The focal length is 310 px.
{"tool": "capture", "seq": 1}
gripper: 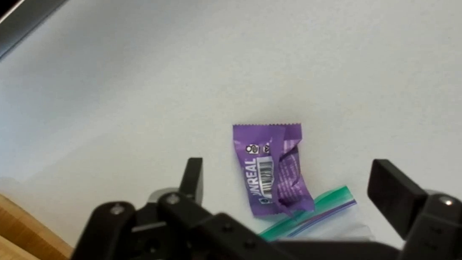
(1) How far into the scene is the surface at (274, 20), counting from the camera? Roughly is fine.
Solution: Roughly 8 inches
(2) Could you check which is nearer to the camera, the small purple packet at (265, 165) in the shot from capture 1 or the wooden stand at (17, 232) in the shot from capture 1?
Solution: The small purple packet
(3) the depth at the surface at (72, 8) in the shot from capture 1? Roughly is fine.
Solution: Roughly 8 inches
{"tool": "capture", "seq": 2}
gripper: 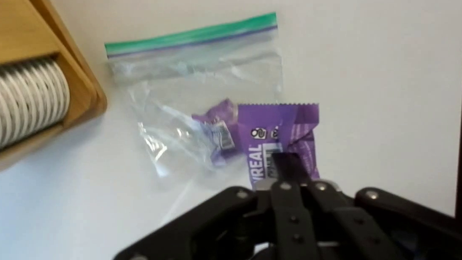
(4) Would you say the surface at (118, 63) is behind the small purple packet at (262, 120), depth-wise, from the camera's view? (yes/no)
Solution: Yes
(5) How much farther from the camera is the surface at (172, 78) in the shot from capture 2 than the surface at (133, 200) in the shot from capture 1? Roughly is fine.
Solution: 3 inches
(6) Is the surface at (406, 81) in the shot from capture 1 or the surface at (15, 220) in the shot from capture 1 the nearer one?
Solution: The surface at (406, 81) in the shot from capture 1
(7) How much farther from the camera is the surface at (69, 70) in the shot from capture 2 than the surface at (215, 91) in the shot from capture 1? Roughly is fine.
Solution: 4 inches
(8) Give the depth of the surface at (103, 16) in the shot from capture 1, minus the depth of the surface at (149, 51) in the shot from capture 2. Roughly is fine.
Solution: -5 inches
